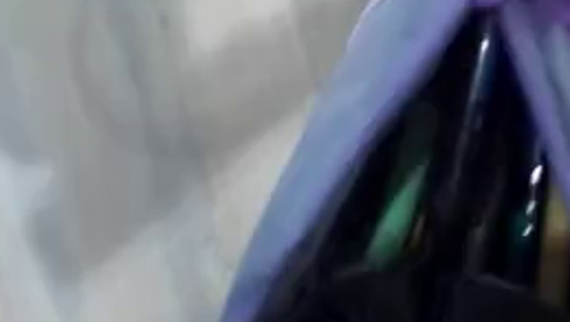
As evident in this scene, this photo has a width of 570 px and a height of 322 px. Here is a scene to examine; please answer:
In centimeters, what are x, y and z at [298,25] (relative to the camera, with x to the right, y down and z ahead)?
(0.5, -4.7, 29.1)

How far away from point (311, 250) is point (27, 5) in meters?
0.176

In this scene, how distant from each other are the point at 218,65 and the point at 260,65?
15mm

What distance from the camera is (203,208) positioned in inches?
11.65

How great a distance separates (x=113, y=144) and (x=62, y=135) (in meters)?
0.020

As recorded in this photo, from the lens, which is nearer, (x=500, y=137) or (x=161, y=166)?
(x=500, y=137)

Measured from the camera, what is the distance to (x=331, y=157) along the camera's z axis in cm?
20.3

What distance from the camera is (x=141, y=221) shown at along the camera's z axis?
0.991 feet

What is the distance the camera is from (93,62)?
1.023 feet

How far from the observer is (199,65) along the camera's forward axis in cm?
30.1

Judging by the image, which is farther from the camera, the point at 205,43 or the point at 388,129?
the point at 205,43

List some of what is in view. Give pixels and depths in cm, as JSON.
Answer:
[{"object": "green pen", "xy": [401, 204], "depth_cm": 19.7}, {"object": "dark pen", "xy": [472, 113], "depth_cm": 19.6}]

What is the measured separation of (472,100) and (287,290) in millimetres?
65

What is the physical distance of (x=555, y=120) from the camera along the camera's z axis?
0.622 feet

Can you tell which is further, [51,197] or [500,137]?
[51,197]

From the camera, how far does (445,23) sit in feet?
0.640

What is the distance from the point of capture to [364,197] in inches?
7.92

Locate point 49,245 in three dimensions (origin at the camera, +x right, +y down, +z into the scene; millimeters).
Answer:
(-85, 32, 311)
